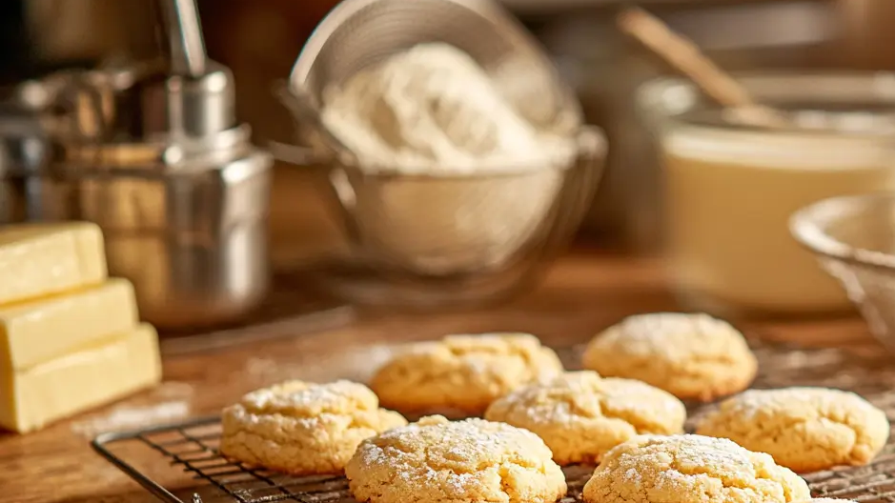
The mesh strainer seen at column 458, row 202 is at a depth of 1.05 m.
